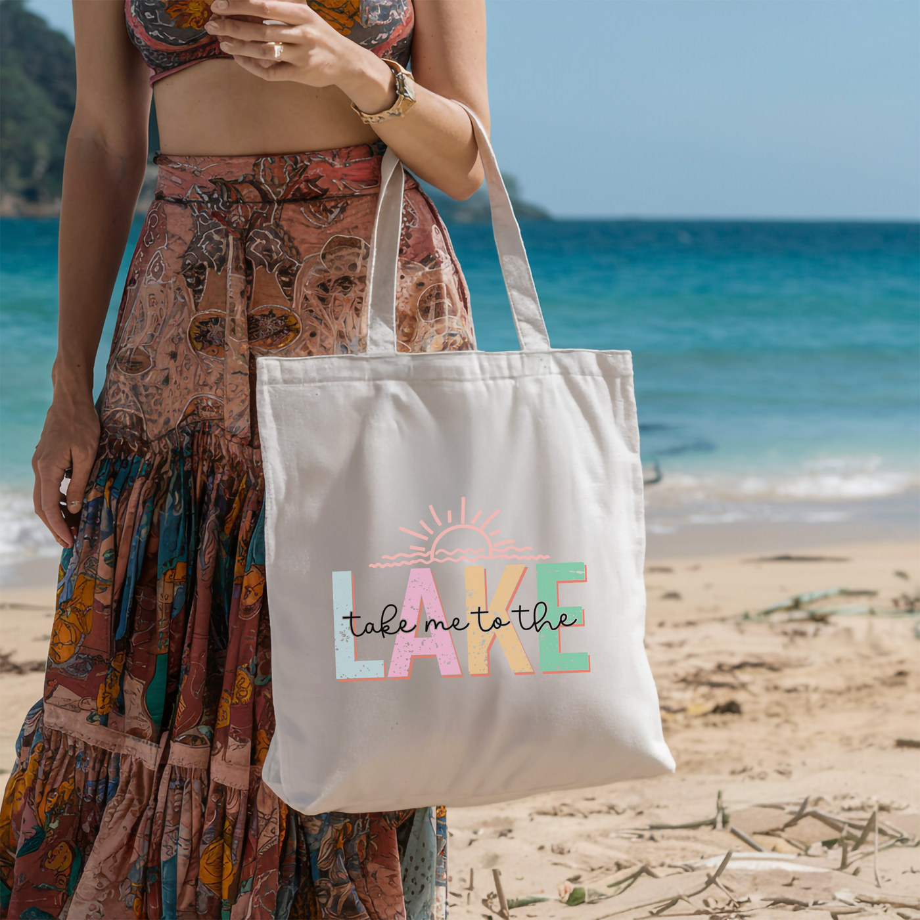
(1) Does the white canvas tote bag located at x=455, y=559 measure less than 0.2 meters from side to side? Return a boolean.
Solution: False
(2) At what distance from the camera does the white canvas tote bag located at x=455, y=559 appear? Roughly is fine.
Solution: ~1.3 meters.
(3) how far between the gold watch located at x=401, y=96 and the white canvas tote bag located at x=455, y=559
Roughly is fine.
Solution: ~0.4 meters.
